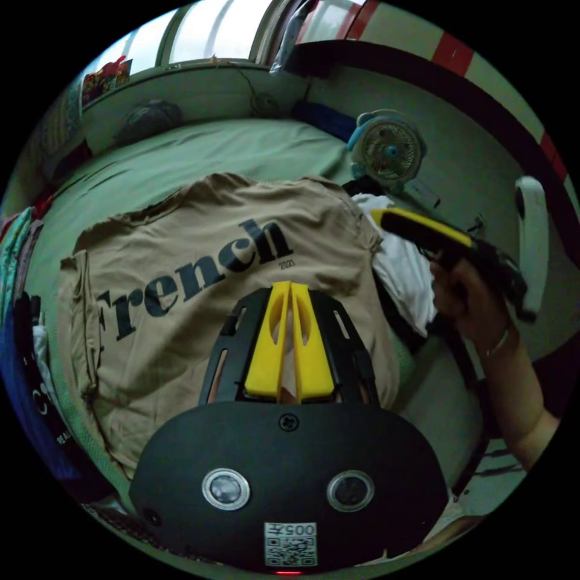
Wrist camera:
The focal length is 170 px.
depth at the spot at pixel (162, 356) (inches) = 9.3
depth at the spot at pixel (228, 303) (inches) = 12.3
depth at the spot at pixel (425, 204) (inches) = 33.8
